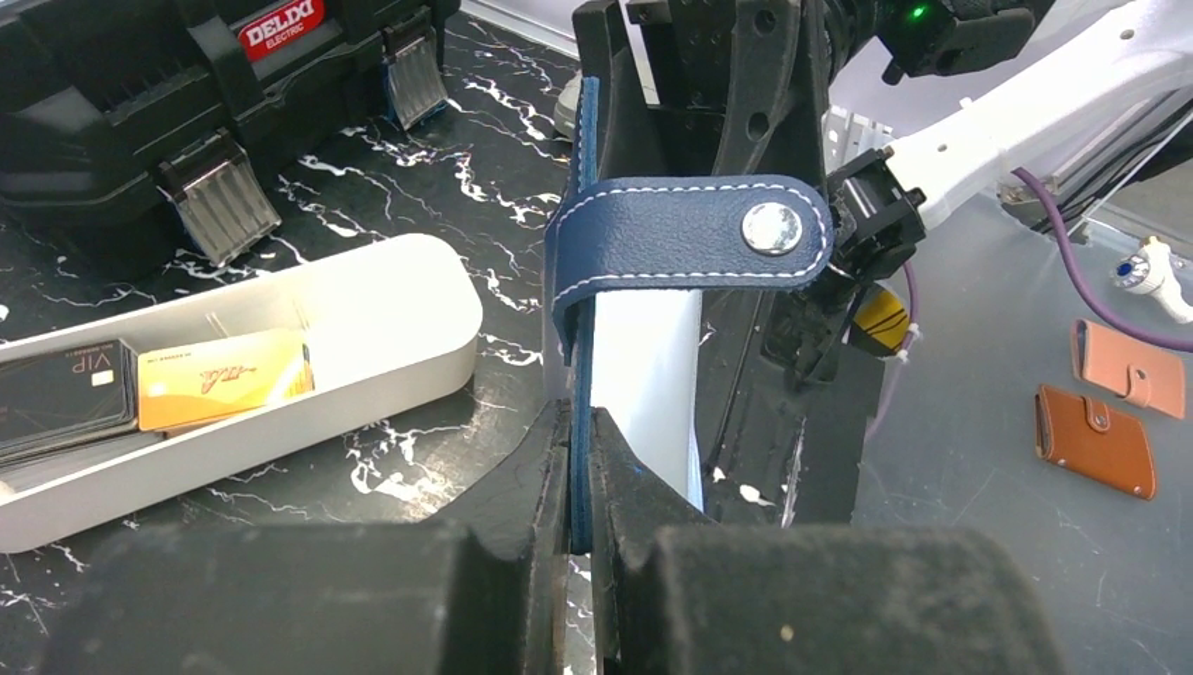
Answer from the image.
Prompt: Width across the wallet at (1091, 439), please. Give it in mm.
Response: 110

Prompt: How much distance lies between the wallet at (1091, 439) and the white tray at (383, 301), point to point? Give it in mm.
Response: 644

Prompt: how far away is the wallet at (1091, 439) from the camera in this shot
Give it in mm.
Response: 555

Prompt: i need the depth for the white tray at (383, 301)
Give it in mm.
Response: 484

